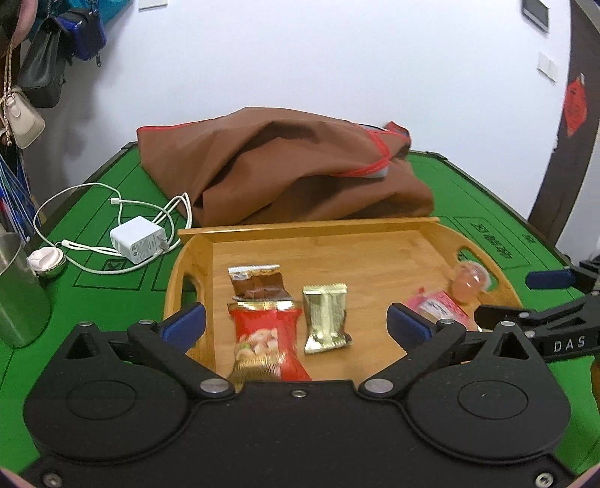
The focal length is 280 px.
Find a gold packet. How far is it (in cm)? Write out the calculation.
Pixel: (324, 318)
Opposite edges: (306, 319), (345, 318)
Size in the image = √((345 - 306)² + (319 - 318)²) = 39 px
Real size ≈ 3.5 cm
Depth = focal length · real size / size in the image = 280 · 3.5 / 39 = 25.1 cm
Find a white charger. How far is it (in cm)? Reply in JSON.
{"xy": [137, 240], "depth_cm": 29.1}
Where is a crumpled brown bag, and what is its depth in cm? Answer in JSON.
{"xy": [293, 165], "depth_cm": 32.0}
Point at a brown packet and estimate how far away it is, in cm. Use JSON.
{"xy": [258, 280], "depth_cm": 27.0}
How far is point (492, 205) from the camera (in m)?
0.58
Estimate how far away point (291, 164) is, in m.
0.32
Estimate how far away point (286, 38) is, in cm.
62.0
